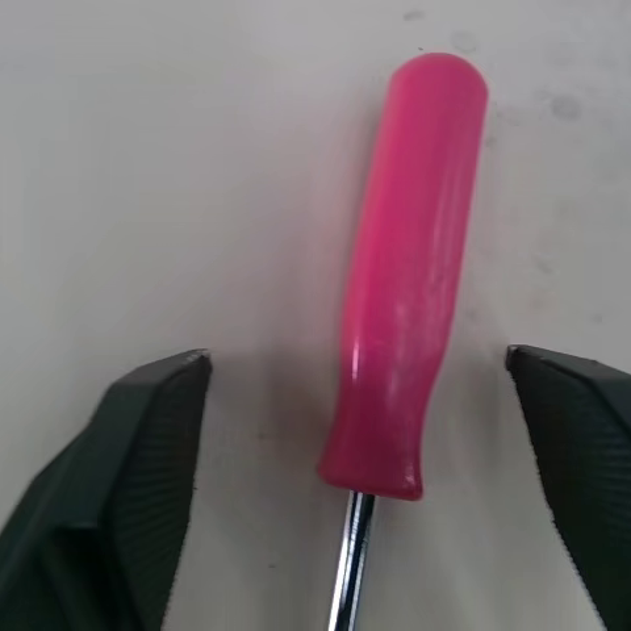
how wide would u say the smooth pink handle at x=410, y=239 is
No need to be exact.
20mm
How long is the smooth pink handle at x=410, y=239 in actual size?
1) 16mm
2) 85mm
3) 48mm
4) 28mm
2
